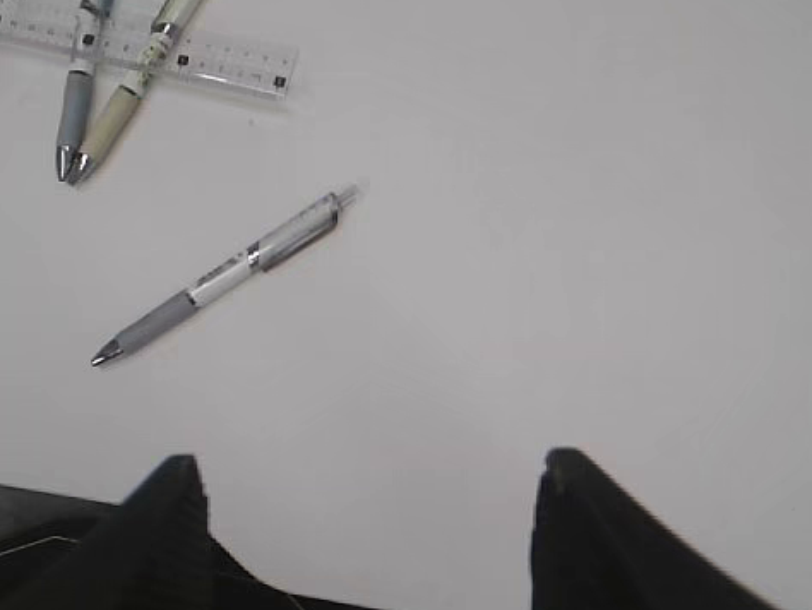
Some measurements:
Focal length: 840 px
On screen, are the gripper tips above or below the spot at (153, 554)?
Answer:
In the image, the gripper tips are above the spot at (153, 554).
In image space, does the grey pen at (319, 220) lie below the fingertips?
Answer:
Nope.
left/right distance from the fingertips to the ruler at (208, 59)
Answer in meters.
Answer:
Should be 0.071 meters to the left.
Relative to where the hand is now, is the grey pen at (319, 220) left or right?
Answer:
From what I can see, left.
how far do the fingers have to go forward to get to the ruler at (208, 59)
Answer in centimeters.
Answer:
33.2 centimeters more.
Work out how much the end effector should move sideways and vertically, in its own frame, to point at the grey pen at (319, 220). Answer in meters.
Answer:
Go 0.017 meters to the left and 0.058 meters down.
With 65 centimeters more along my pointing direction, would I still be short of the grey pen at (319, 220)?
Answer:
nope
